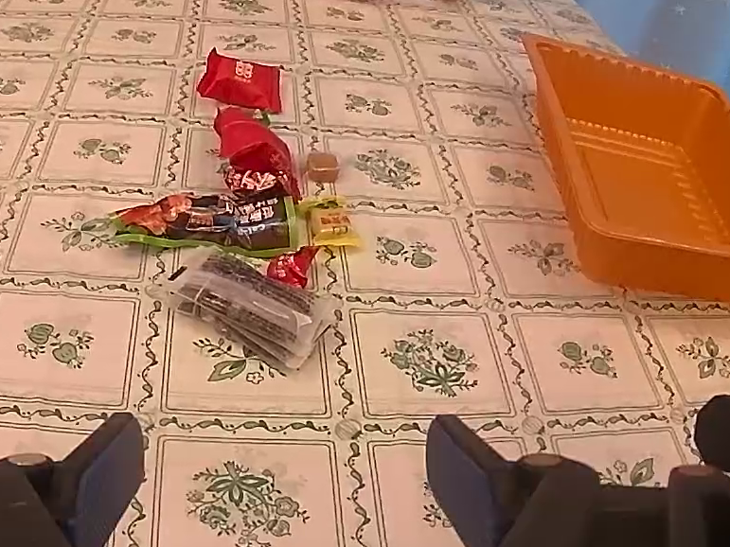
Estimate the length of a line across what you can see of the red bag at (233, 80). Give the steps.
Actual span: about 6.3 cm
Edge pixels: (203, 73), (280, 93)
Span in the image = sqrt((280 - 203)^2 + (93 - 73)^2) = 80 px
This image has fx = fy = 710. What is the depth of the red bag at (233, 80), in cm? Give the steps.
Depth = focal length * actual span / span in the image = 710 * 6.3 / 80 = 55.9 cm
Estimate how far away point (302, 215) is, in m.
0.46
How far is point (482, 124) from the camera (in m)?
0.57
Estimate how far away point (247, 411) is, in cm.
34.5
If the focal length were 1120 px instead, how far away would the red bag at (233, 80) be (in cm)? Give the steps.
Depth = focal length * actual span / span in the image = 1120 * 6.3 / 80 = 88.2 cm
